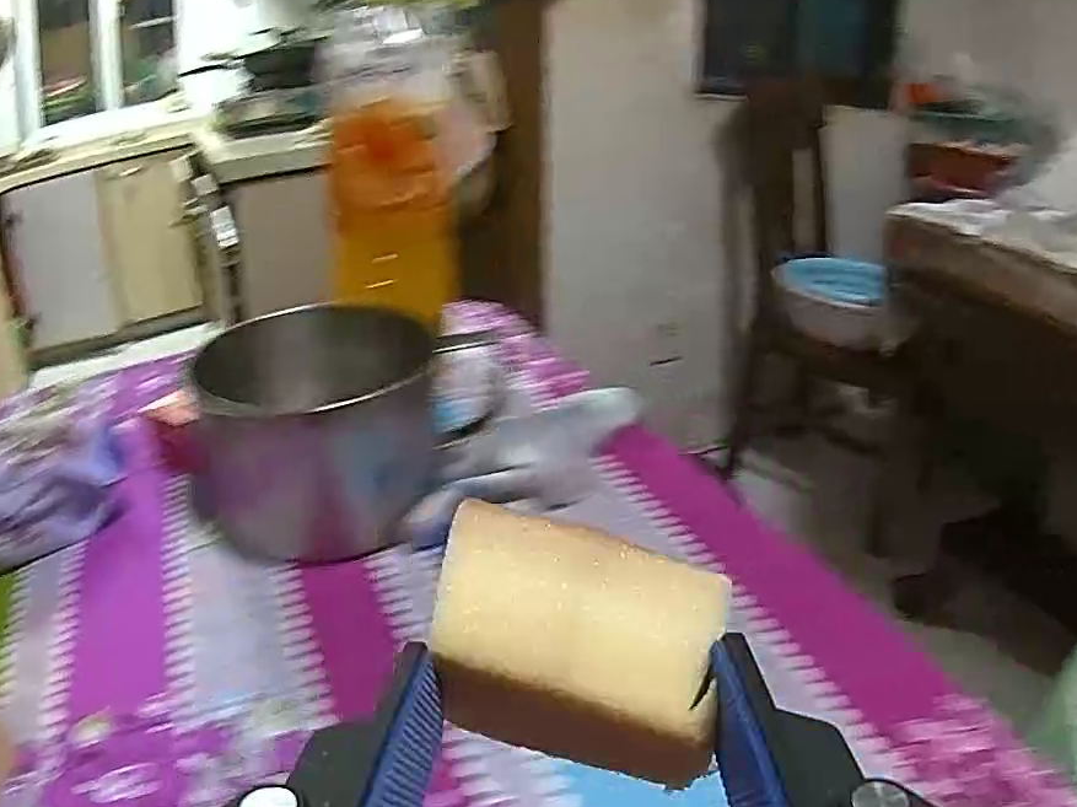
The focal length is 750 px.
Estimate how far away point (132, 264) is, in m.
2.465
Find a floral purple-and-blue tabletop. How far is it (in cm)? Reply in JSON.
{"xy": [227, 603], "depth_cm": 33.1}
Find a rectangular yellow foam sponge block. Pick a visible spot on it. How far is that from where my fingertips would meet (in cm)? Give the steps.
Where the fingertips would meet: at (575, 675), depth ≈ 13.1 cm
Rectangular yellow foam sponge block: at (577, 640), depth ≈ 11.9 cm
Ahead = object depth - fingertip depth = 11.9 - 13.1 = -1.2 cm
Right of the fingertips ≈ 0.0 cm
Down from the fingertips ≈ -0.9 cm
Distance = √(ahead² + right² + down²) = √((-1.2)² + 0.0² + (-0.9)²) = 1.5 cm
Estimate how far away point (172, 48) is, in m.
2.607
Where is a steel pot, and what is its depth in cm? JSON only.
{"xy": [313, 444], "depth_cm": 32.9}
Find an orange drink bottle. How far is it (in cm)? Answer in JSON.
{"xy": [393, 186], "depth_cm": 45.6}
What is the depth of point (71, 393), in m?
0.522
